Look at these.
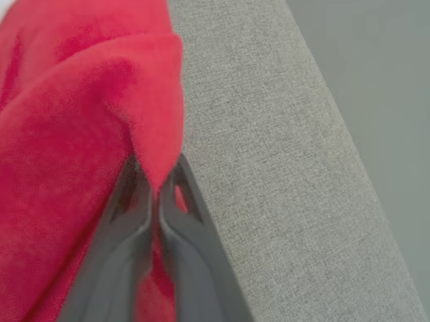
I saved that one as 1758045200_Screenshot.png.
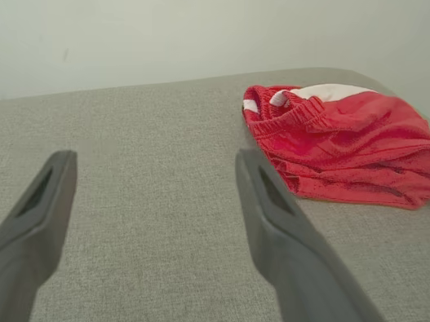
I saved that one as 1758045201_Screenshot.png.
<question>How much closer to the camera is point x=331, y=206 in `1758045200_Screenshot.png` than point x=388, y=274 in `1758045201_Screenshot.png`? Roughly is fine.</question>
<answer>42 millimetres</answer>
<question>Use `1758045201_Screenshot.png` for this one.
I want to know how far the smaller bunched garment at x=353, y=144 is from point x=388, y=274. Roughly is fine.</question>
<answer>approx. 95 millimetres</answer>
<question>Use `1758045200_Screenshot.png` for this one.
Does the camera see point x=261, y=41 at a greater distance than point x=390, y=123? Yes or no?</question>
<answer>no</answer>
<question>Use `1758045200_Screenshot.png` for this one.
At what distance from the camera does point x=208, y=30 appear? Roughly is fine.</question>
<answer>approx. 233 millimetres</answer>
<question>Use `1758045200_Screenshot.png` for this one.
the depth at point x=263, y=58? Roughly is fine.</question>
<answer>approx. 243 millimetres</answer>
